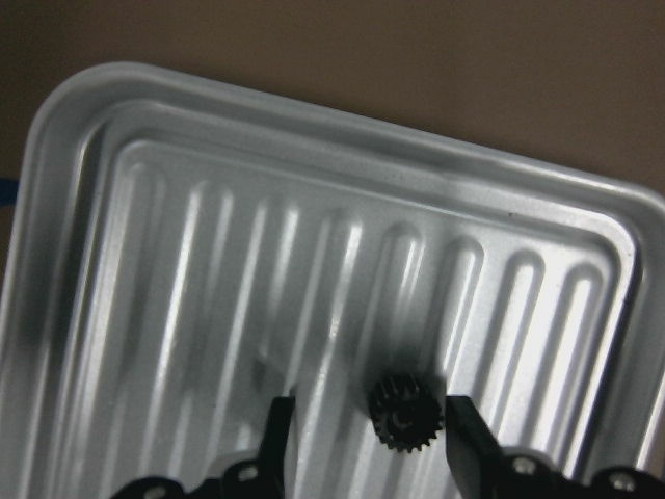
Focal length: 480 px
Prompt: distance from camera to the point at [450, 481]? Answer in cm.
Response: 16.3

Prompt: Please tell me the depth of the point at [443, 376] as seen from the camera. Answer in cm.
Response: 15.9

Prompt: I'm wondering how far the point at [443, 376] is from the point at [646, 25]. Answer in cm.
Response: 12.9

